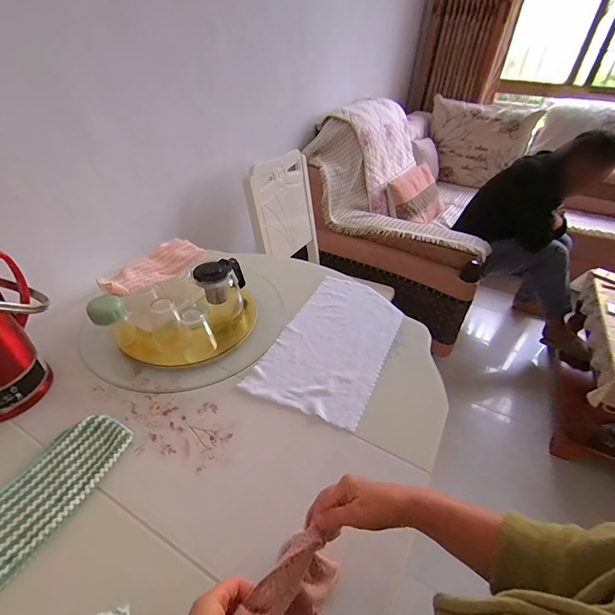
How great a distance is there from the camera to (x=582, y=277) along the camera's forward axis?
164.8 centimetres

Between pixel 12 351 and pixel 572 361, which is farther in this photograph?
pixel 572 361

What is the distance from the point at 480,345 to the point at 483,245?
937 mm

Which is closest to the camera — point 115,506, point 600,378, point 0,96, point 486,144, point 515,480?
point 115,506

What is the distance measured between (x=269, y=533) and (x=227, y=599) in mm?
231

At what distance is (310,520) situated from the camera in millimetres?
403

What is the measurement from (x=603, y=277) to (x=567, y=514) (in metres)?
1.02

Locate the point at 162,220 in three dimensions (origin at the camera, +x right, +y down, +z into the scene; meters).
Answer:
(-0.446, -0.266, 1.059)

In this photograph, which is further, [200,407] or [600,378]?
[600,378]

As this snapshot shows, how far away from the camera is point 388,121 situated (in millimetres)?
1839

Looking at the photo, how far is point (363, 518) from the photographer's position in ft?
1.21

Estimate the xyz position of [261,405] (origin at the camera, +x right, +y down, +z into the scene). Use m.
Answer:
(-0.092, 0.196, 0.687)

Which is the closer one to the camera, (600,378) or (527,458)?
(600,378)

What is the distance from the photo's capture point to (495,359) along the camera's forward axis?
220.8 centimetres

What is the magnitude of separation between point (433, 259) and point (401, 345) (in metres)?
0.82

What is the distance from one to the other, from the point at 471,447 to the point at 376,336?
0.91 meters

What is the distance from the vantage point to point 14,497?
0.53 metres

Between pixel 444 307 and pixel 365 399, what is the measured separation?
3.282 feet

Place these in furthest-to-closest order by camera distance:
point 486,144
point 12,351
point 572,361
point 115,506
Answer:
point 486,144, point 572,361, point 12,351, point 115,506

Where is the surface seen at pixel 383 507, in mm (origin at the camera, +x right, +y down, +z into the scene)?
(82, 215, 371)

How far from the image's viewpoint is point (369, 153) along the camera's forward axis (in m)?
1.67

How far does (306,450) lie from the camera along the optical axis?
0.64 meters

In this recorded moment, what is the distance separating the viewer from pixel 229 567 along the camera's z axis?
49.7 cm
